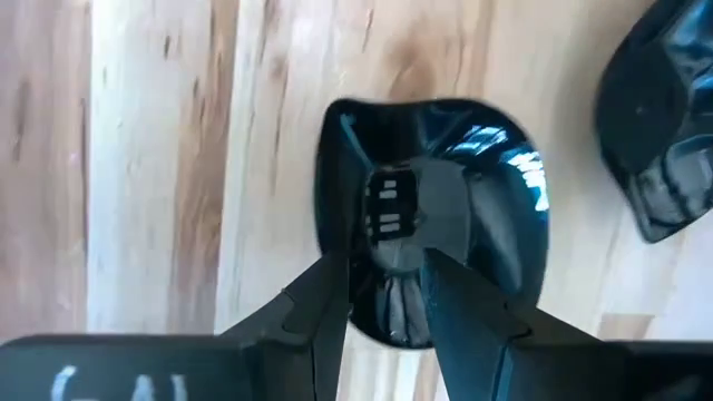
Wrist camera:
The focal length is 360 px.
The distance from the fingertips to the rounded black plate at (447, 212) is 1.0 in.
